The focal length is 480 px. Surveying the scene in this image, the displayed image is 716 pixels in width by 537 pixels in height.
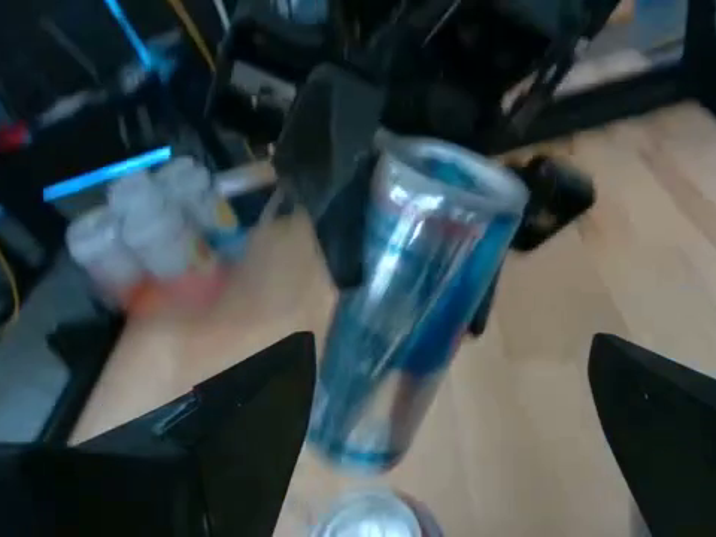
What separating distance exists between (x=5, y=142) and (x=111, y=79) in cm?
51.8

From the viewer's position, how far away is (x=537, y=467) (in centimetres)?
30.9

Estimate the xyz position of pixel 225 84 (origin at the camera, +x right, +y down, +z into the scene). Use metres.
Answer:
(-0.054, -0.076, 0.203)

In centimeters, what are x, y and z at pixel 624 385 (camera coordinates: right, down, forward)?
(5.0, 2.2, 8.6)

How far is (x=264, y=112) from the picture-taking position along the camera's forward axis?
0.693ft

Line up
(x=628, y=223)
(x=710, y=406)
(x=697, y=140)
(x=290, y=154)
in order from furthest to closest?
(x=697, y=140), (x=628, y=223), (x=290, y=154), (x=710, y=406)

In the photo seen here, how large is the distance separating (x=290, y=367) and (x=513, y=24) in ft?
0.54

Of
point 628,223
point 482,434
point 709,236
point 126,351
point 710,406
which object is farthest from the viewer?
point 126,351

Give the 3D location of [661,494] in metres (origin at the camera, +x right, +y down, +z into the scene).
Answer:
(0.050, 0.037, 0.075)

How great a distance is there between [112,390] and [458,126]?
465 millimetres

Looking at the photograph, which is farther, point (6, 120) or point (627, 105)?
point (6, 120)

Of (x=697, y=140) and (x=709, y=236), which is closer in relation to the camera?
(x=709, y=236)

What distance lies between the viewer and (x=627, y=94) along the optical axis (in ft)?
1.89

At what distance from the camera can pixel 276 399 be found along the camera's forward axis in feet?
0.28

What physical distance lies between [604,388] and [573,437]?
0.26 metres

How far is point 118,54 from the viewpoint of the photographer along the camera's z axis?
233.7 cm

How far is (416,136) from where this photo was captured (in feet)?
0.72

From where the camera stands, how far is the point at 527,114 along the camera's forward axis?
1.893 feet

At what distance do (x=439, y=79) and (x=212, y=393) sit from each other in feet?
0.60

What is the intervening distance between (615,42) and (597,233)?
0.41 meters

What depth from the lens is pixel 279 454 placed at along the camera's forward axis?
0.288 feet

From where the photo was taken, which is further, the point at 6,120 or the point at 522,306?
the point at 6,120

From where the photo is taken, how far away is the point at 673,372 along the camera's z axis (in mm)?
78
